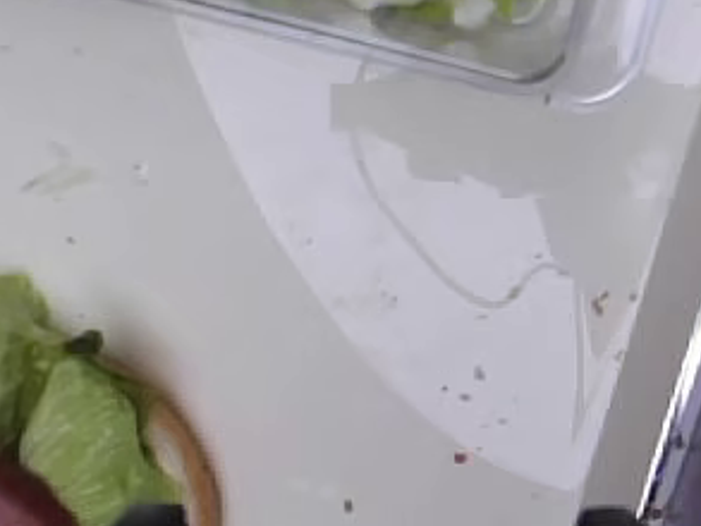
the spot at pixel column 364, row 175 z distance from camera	26 centimetres
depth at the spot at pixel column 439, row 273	26 centimetres
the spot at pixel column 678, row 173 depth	25 centimetres
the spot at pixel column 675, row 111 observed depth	25 centimetres
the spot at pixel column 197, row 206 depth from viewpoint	27 centimetres
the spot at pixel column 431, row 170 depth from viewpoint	26 centimetres
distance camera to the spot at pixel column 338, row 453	28 centimetres
